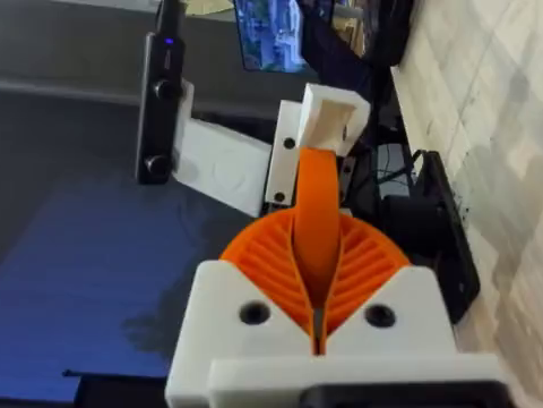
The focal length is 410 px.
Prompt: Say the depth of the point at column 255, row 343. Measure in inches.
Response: Roughly 5.2 inches from the viewpoint.

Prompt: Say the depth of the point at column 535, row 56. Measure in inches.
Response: Roughly 12.2 inches from the viewpoint.

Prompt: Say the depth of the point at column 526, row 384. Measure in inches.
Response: Roughly 11.0 inches from the viewpoint.

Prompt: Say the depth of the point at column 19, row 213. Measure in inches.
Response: Roughly 97.8 inches from the viewpoint.

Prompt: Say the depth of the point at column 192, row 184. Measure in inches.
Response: Roughly 13.9 inches from the viewpoint.

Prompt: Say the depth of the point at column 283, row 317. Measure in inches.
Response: Roughly 5.5 inches from the viewpoint.

